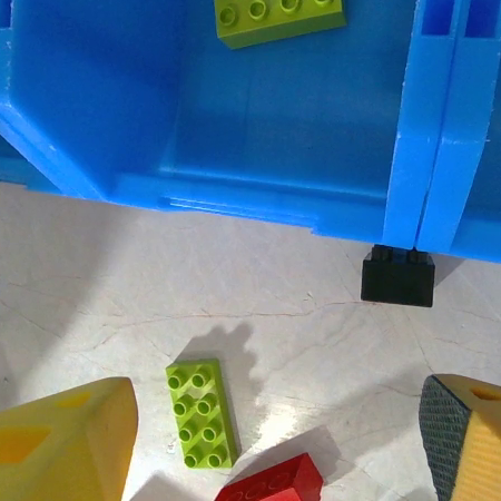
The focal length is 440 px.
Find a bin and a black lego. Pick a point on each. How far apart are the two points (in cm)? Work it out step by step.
Bin: at (444, 100), depth ≈ 11.1 cm
Black lego: at (398, 277), depth ≈ 19.7 cm
Offset in the image plane ≈ 5.5 cm
Depth offset = 19.7 − 11.1 = 8.6 cm
Total distance = √(offset in the image plane² + depth offset²) = √(5.5² + 8.6²) = 10.2 cm
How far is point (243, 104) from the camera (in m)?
0.240
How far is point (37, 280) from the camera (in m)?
0.297
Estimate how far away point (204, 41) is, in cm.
24.4
